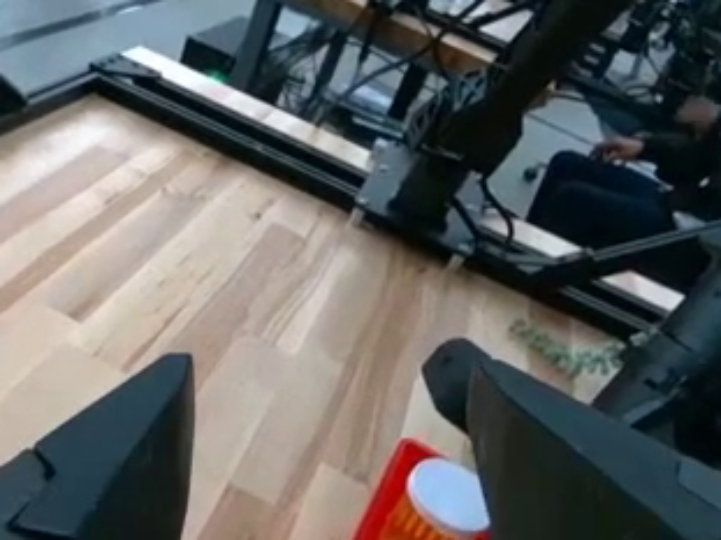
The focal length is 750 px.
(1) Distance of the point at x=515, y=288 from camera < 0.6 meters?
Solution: no
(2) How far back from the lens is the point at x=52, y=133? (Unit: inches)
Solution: 26.2
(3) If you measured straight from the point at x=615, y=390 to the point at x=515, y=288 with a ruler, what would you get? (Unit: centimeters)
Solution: 43.2
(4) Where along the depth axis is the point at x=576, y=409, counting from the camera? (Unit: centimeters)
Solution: 9.1
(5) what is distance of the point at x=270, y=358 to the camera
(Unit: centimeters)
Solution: 52.9
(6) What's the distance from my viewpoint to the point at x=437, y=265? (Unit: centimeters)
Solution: 74.8
